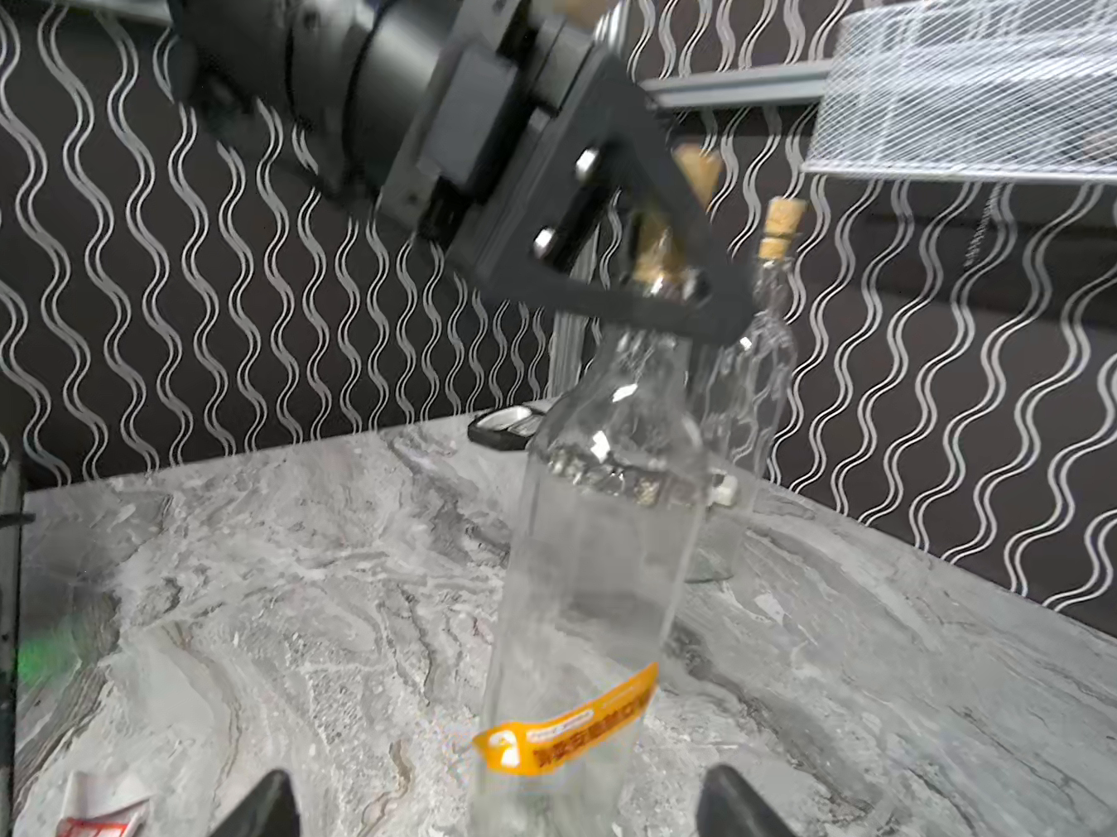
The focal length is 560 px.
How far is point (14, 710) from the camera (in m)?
0.314
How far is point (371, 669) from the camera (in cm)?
36.1
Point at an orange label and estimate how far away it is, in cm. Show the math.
Location: (523, 750)
Edge pixels: (486, 764), (651, 698)
Apparent size = sqrt((651 - 486)^2 + (764 - 698)^2) = 178 px
Actual size: about 6.8 cm
Depth = focal length * actual size / apparent size = 560 * 6.8 / 178 = 21.4 cm
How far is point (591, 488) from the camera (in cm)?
17.7
